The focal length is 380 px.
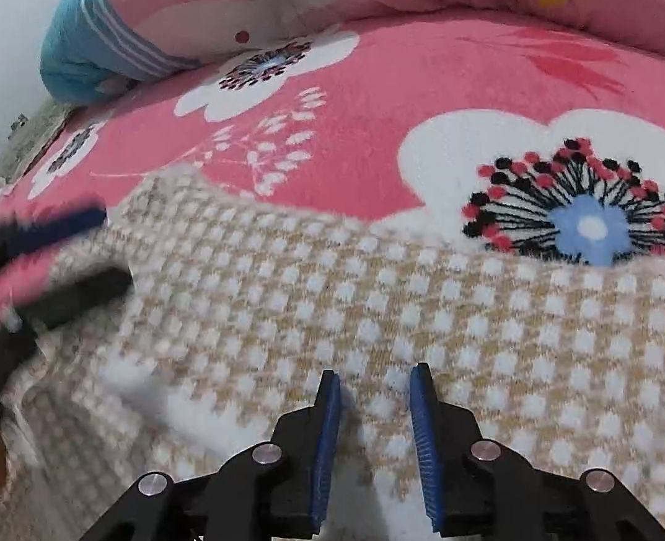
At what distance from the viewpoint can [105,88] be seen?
63.1 centimetres

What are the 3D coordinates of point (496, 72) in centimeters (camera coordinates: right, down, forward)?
(12.6, -16.0, 25.4)

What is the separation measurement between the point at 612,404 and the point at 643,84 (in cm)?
28.0

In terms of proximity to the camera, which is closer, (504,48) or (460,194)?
(460,194)

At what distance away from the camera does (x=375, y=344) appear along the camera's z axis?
0.384 feet

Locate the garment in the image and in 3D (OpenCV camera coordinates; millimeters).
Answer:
(438,327), at (32, 17, 113)

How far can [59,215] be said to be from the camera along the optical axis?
16.9cm

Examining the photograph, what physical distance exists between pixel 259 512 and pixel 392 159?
21.3 cm

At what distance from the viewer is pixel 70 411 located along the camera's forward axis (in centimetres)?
16.2

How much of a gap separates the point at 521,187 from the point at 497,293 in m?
0.104

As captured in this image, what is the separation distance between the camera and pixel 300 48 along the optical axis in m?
0.416

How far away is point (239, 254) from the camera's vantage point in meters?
0.158

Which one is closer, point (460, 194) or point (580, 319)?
point (580, 319)

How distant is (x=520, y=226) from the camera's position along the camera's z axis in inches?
6.84

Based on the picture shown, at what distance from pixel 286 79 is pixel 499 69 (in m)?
0.216

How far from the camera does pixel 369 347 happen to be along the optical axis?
0.117 metres

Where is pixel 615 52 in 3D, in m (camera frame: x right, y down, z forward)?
(0.248, -0.206, 0.233)

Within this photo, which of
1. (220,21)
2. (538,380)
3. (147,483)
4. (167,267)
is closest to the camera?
(147,483)
